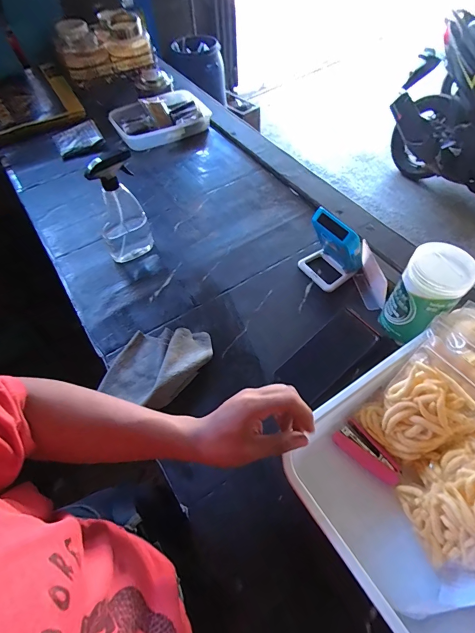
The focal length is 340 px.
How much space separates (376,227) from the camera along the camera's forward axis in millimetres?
782

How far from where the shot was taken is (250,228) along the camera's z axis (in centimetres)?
78.8

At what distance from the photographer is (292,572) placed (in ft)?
1.478

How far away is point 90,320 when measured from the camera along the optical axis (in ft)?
2.223

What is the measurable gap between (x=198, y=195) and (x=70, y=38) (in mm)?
720

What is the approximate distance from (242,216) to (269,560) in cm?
67.0

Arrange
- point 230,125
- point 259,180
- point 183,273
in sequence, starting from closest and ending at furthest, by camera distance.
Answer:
point 183,273 < point 259,180 < point 230,125

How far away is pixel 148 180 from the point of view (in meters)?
0.890

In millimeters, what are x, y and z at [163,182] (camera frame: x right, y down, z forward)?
(-188, -339, 875)

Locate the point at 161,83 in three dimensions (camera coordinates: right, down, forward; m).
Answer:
(-0.235, -0.721, 1.069)

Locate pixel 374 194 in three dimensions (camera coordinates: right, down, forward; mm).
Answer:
(913, -813, 2293)

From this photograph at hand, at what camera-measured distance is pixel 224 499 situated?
0.494 m

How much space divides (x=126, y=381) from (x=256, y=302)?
0.924ft

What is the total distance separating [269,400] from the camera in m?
0.386

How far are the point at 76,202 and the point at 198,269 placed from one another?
38.6cm

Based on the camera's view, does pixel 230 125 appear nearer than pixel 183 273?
No

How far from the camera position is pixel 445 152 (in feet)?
6.488

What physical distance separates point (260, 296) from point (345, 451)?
0.319 meters

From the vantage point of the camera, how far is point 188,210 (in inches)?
33.19

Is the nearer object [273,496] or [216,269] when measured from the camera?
[273,496]

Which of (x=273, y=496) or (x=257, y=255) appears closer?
(x=273, y=496)

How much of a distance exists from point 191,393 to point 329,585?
32.5 centimetres

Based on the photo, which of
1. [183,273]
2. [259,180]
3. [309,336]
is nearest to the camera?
[309,336]
